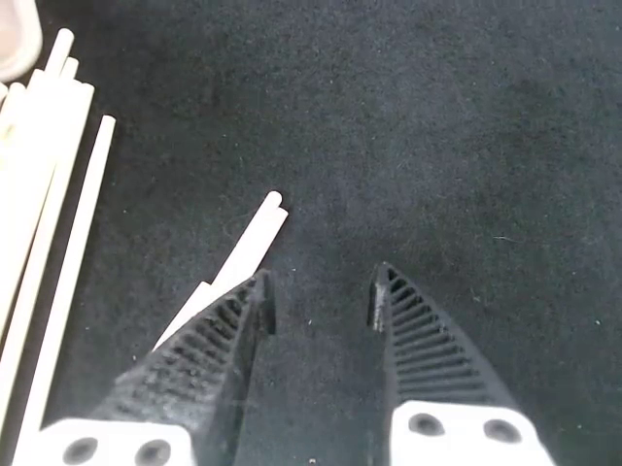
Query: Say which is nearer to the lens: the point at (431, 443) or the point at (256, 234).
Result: The closer one is the point at (431, 443).
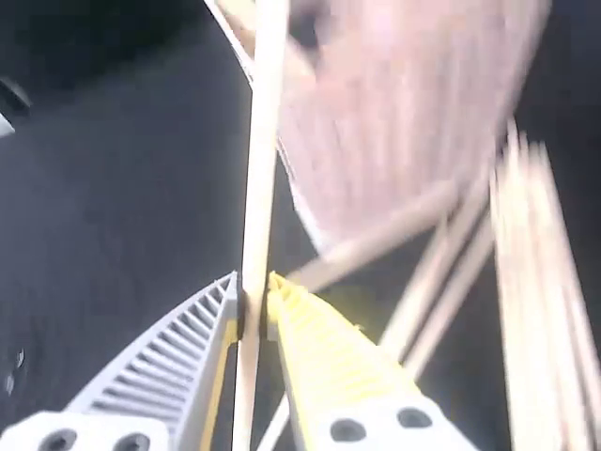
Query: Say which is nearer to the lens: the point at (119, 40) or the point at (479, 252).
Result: The closer one is the point at (479, 252).
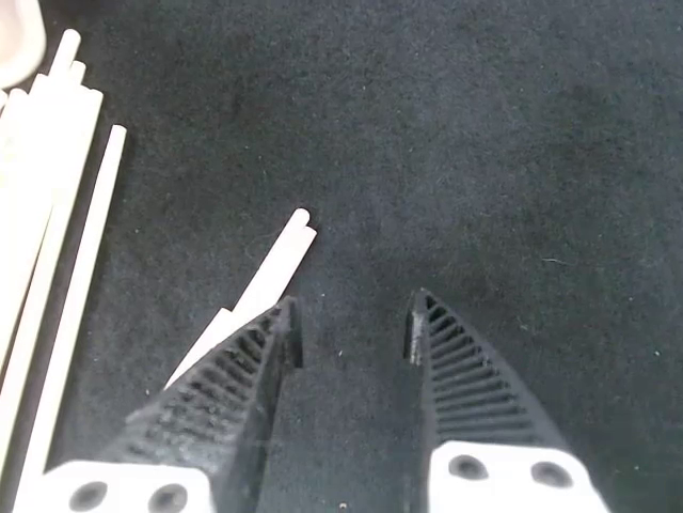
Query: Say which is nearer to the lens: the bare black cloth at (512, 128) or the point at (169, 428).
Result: The closer one is the point at (169, 428).
